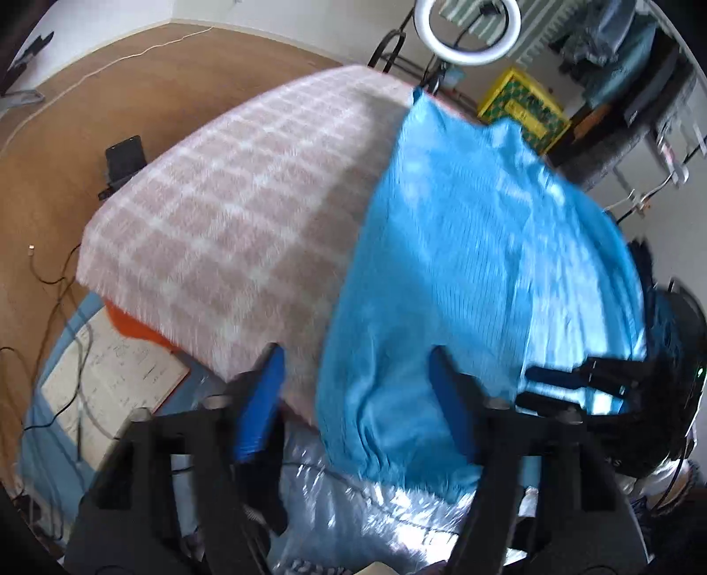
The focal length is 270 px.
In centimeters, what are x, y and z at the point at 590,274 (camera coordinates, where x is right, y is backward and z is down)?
(45.7, -38.4, -1.4)

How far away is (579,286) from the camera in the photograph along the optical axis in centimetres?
33.4

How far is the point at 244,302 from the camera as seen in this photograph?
0.542ft

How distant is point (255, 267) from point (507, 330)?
0.21 m

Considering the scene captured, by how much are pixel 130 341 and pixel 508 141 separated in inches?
31.65

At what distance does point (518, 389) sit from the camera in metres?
0.19

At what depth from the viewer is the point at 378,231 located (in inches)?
7.26

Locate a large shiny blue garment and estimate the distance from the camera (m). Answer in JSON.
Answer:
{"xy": [477, 265], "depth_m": 0.230}

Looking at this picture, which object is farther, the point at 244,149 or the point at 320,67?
the point at 320,67

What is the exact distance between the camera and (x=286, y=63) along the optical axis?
0.99m

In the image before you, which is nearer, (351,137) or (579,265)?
(351,137)

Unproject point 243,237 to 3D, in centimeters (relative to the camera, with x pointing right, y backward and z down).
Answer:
(-8.2, -18.7, -3.3)

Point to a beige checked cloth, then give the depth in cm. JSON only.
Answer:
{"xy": [248, 213], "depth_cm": 19.8}

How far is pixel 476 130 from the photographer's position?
40.1 cm

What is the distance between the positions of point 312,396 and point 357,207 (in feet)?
0.53

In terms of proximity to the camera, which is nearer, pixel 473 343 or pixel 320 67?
pixel 473 343

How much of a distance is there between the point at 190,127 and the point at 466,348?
86.5cm

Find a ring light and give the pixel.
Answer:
(465, 34)

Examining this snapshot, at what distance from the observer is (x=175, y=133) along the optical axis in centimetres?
56.7

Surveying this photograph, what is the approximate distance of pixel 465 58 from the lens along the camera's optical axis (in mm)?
402

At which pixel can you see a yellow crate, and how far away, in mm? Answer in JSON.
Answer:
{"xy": [526, 112], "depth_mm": 743}
